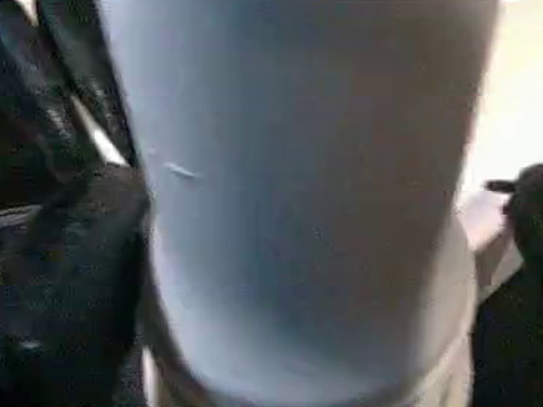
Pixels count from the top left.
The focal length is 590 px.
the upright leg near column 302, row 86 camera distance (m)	0.047
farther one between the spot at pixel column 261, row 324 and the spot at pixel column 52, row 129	spot at pixel column 52, row 129
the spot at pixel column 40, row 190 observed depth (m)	0.163
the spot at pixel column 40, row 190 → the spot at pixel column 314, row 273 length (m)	0.122
